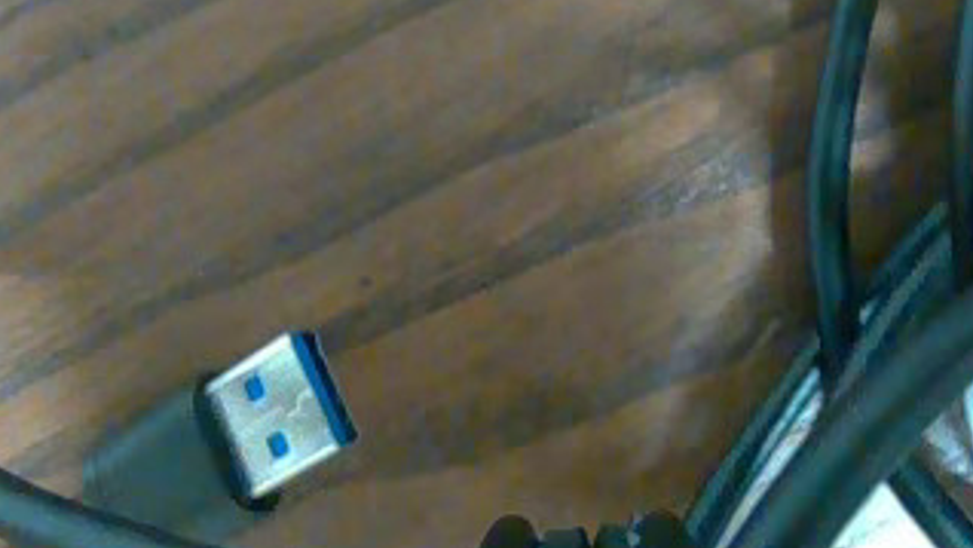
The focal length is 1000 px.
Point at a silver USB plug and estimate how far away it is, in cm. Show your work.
Pixel: (276, 408)
Edges: (254, 355), (304, 470)
Span in pixels = √((304 - 254)² + (470 - 355)²) = 125 px
Actual span ≈ 1.4 cm
Distance from the camera = focal length × actual span / span in pixels = 1000 × 1.4 / 125 = 11.2 cm
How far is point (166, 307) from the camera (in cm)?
10.9
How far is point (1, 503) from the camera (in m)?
0.106
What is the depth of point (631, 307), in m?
0.109
